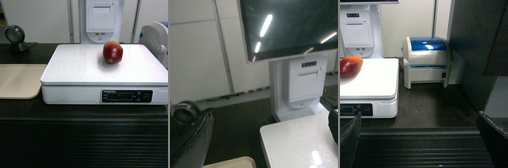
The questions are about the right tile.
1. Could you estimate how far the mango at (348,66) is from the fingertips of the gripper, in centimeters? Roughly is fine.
roughly 36 cm
